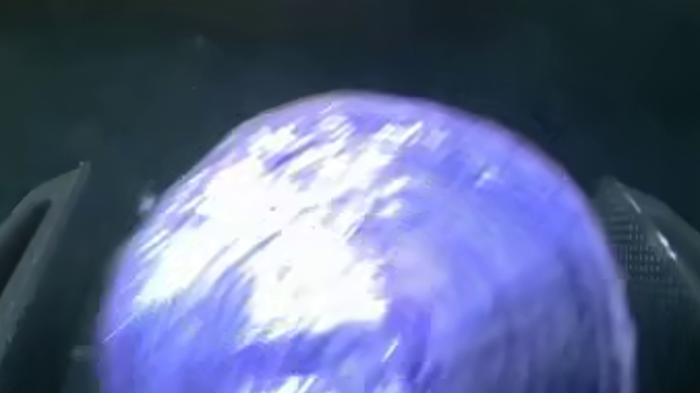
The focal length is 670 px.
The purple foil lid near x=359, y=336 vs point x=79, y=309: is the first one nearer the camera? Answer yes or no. yes
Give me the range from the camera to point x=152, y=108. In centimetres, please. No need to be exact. 19
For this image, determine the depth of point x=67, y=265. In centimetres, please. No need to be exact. 11
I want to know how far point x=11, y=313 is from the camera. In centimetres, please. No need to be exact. 9
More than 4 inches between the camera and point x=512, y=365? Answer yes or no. no
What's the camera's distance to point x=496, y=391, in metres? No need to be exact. 0.07
